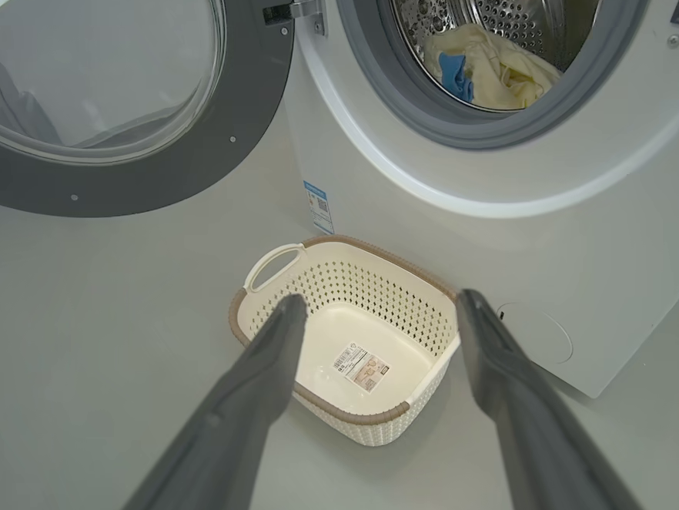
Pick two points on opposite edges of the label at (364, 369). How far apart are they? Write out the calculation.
Actual size ~ 7.6 cm
Opposite edges: (342, 352), (380, 381)
Size in pixels = sqrt((380 - 342)**2 + (381 - 352)**2) = 48 px
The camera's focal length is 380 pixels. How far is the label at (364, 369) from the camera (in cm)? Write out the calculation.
Depth = focal length * actual size / size in pixels = 380 * 7.6 / 48 = 60.2 cm
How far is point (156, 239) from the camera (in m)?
0.85
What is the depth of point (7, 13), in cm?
32.6
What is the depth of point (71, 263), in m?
0.80
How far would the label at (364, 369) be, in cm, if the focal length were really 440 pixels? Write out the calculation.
Depth = focal length * actual size / size in pixels = 440 * 7.6 / 48 = 69.7 cm
